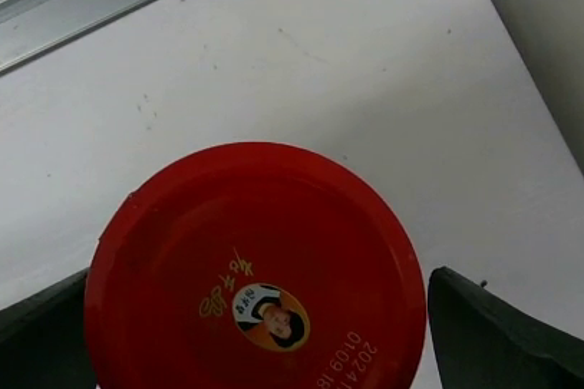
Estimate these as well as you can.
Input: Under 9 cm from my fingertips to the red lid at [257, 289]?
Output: Yes
